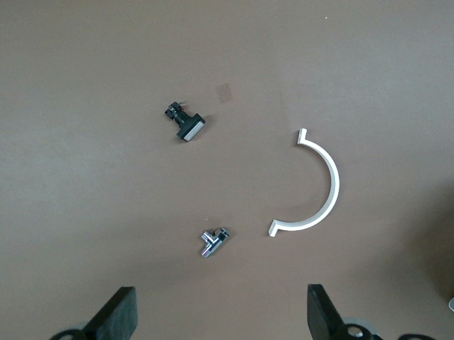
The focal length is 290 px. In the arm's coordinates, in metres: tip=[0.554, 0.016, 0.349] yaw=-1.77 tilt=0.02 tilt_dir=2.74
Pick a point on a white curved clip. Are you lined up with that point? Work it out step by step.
White curved clip: at (285, 226)
Where the gripper would land: (236, 196)
Error right in the image ≈ 0.084 m
Error up in the image ≈ -0.053 m
Image right, in the arm's axes = (cos(yaw), sin(yaw)) = (cos(-1.77), sin(-1.77)) = (-0.198, -0.980)
Image up, in the arm's axes = (-sin(yaw), cos(yaw)) = (0.980, -0.198)
Move = error right × image right + error up × image up = 0.084 × (-0.198, -0.980) + (-0.053) × (0.980, -0.198) = (-0.069, -0.072) m
New position = tip + move = (0.554, 0.016) + (-0.069, -0.072) = (0.485, -0.056) m
Distance to move = √((-0.069)² + (-0.072)²) = 0.100 m
Lined up (within 0.02 m)? 0.100 ≥ 0.02, so no
